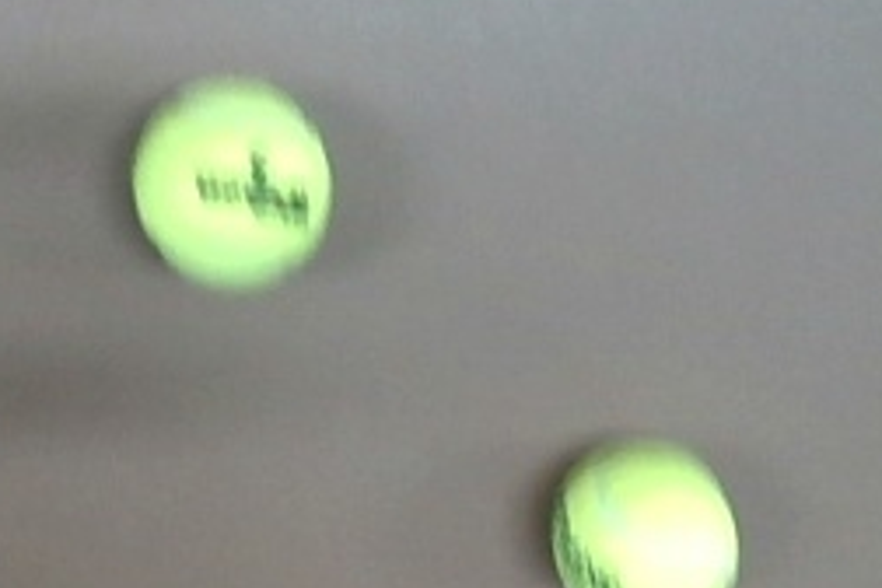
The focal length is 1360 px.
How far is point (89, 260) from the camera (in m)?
0.524
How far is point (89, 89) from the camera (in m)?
0.507
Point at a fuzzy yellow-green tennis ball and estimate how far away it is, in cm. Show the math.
Position in the image: (229, 159)
Edges: (232, 78), (232, 288)
Size in pixels = 288 - 78 = 210 px
Real size ≈ 7.2 cm
Distance from the camera = focal length × real size / size in pixels = 1360 × 7.2 / 210 = 46.6 cm
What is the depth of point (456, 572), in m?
0.558
